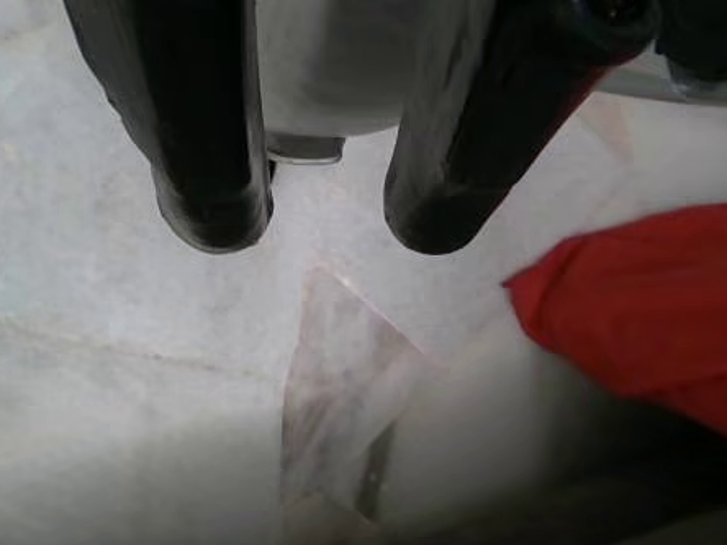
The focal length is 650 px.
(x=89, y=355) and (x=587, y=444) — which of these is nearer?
(x=89, y=355)

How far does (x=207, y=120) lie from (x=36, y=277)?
57.1 centimetres

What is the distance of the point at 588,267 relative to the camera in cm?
64.7

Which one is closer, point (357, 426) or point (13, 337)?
point (13, 337)

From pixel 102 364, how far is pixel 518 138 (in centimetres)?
58.3

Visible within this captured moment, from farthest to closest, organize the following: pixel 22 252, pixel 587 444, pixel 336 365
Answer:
pixel 587 444, pixel 336 365, pixel 22 252

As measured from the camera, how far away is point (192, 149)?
0.215ft

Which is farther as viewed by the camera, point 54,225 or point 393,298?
point 393,298

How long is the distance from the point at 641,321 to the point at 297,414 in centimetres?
32.5

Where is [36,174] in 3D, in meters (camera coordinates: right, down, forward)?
(-0.291, -0.087, 0.556)

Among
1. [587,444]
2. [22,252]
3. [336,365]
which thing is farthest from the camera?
[587,444]

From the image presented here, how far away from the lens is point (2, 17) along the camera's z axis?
54.3 cm

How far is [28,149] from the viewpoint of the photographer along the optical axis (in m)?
0.553

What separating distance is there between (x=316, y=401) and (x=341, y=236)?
16.6cm

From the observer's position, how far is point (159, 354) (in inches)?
23.45

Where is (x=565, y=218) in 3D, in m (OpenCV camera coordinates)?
(0.215, -0.057, 0.700)

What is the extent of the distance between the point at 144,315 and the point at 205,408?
0.107 meters

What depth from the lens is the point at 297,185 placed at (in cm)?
62.0

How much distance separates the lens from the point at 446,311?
0.674 m

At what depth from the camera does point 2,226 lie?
550 mm

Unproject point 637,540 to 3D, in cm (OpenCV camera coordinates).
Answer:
(18.1, 17.8, 43.5)

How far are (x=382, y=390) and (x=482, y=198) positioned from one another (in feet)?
1.957

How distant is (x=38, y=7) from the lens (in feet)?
1.805
